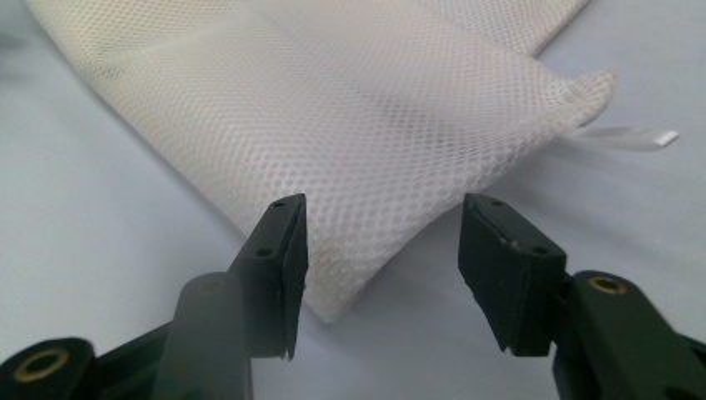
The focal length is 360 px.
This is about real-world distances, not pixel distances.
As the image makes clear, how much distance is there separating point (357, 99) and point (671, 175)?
148 mm

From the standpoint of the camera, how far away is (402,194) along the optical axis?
0.434 ft

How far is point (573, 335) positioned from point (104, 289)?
0.172 m

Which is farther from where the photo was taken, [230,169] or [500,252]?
[230,169]

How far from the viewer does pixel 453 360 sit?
12.7 cm

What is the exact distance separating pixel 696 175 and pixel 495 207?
136 millimetres

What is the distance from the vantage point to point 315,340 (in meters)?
0.136

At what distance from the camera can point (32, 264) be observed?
164mm

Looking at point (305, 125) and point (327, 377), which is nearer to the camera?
point (327, 377)

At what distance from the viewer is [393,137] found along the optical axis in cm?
16.8

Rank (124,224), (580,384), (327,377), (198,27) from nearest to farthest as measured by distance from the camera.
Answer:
(580,384) → (327,377) → (124,224) → (198,27)

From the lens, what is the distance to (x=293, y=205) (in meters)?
0.094

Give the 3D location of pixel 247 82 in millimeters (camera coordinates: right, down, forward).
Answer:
(-56, -63, 193)

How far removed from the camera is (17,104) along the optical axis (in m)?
0.227

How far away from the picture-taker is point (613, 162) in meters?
0.165

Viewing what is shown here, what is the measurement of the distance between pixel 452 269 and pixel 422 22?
0.154 meters

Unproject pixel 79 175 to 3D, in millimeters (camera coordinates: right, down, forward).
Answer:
(-145, -13, 190)
